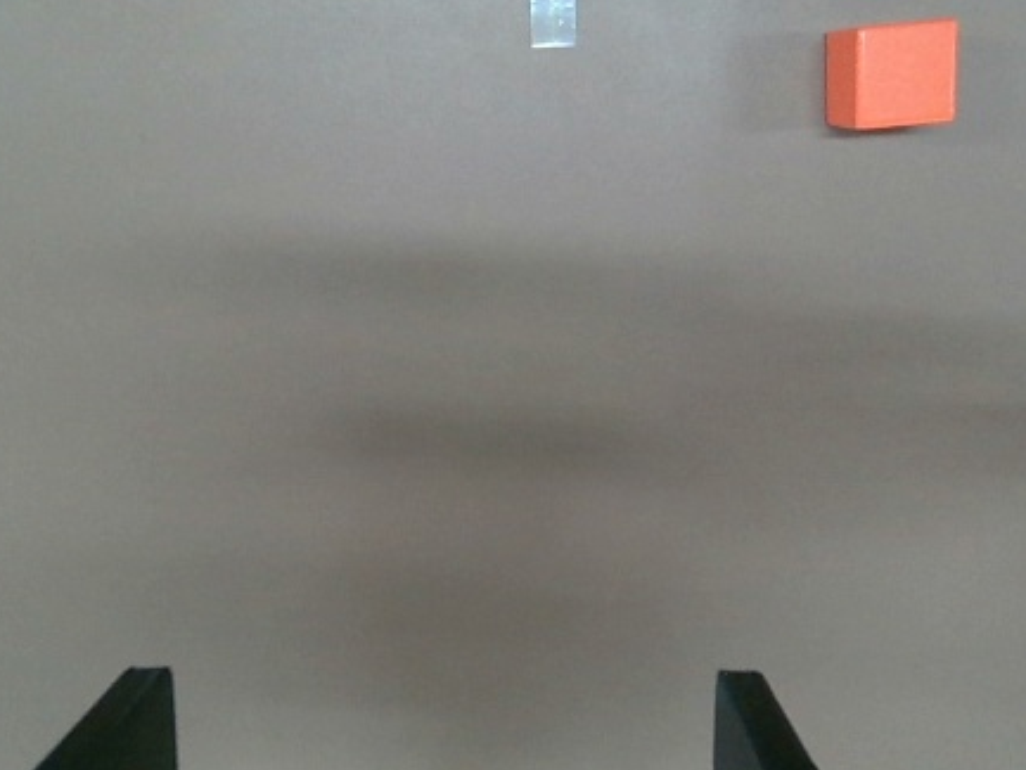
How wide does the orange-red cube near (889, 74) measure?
6.1 cm.
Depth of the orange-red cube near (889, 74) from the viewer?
45.3 cm.
